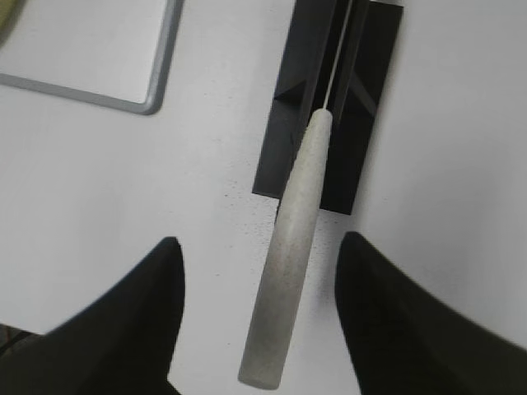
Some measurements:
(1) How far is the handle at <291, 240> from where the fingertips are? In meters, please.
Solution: The separation between the fingertips and the handle at <291, 240> measures 0.050 meters.
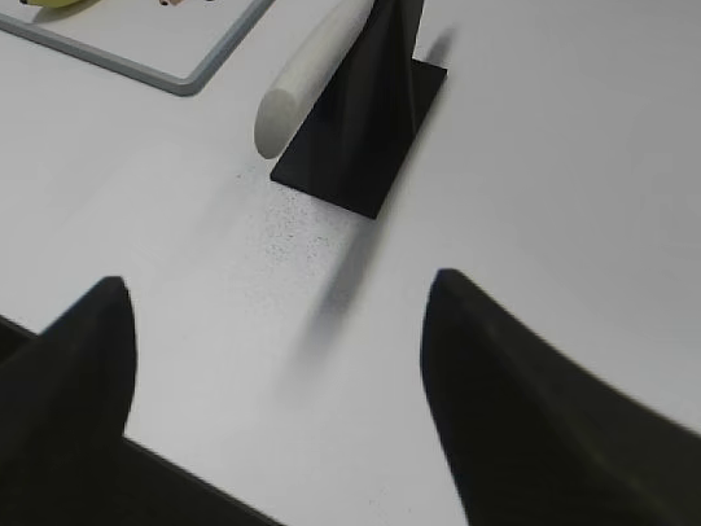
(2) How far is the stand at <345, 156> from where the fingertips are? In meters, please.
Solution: The separation between the fingertips and the stand at <345, 156> measures 0.284 meters.
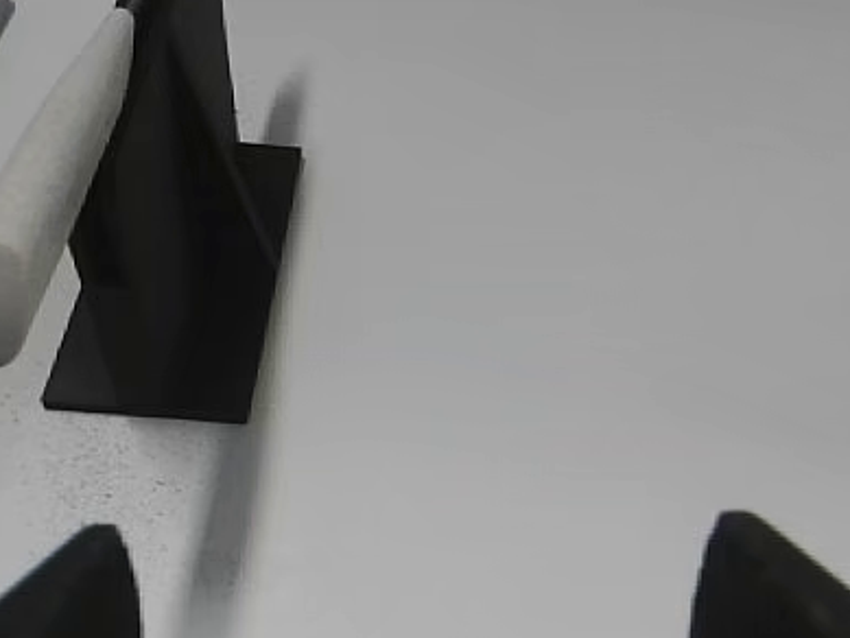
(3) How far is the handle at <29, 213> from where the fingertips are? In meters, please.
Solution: The separation between the fingertips and the handle at <29, 213> measures 0.187 meters.
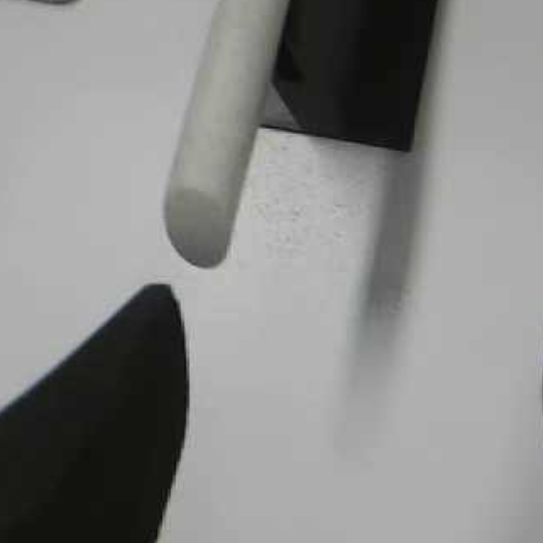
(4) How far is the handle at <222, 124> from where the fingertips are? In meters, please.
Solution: The separation between the fingertips and the handle at <222, 124> measures 0.108 meters.
